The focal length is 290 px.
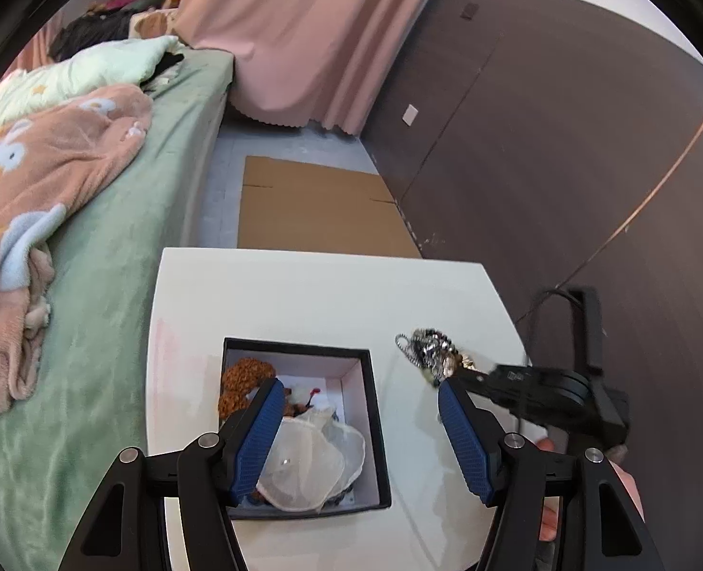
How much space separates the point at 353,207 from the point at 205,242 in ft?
2.008

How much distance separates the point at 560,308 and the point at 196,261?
29.80 inches

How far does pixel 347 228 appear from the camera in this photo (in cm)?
108.9

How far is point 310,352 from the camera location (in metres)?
0.202

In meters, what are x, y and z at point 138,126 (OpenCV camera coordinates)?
(-0.360, -0.276, 0.347)

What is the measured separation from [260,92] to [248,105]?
0.091m

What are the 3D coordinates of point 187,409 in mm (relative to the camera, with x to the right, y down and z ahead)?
(-127, 93, 186)

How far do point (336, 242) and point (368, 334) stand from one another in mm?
759

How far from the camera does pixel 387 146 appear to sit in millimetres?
1380

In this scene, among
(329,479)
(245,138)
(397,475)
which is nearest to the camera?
(329,479)

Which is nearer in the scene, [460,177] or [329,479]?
[329,479]

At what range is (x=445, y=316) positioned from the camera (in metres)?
0.343

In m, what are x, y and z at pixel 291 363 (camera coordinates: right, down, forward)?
(-0.045, 0.057, 0.209)

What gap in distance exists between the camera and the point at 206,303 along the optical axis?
0.248 meters

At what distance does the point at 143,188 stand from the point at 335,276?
29.4cm

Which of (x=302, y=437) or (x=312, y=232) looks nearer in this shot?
(x=302, y=437)

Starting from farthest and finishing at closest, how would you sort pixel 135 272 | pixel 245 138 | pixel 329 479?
pixel 245 138 > pixel 135 272 > pixel 329 479

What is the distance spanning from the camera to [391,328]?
0.306m

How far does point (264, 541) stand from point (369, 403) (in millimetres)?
134

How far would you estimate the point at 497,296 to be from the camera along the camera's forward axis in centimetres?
40.2

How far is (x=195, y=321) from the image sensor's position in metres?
0.233

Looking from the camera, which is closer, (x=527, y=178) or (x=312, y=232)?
(x=527, y=178)

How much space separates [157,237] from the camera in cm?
28.8
